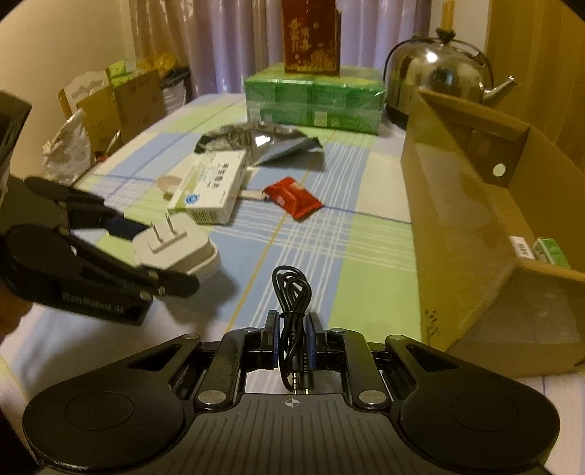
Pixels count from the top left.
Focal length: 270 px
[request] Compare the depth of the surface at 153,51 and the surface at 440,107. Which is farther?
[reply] the surface at 153,51
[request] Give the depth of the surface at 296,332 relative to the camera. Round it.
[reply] 5 inches
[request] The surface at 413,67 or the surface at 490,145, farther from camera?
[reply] the surface at 413,67
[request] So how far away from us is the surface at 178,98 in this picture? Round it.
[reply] 51 inches
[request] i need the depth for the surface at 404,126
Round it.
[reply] 19 inches
